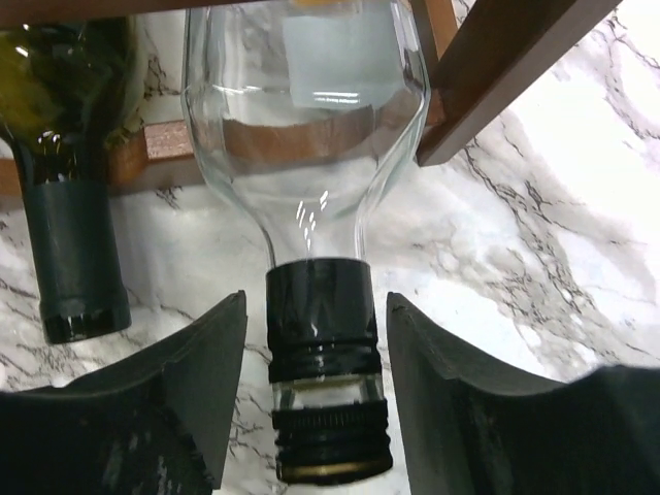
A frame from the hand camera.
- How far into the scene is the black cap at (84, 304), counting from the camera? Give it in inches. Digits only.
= 5.8
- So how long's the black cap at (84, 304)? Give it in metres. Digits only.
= 0.058
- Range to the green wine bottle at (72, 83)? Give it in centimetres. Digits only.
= 14.4
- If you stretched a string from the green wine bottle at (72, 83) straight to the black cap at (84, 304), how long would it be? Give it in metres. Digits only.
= 0.080
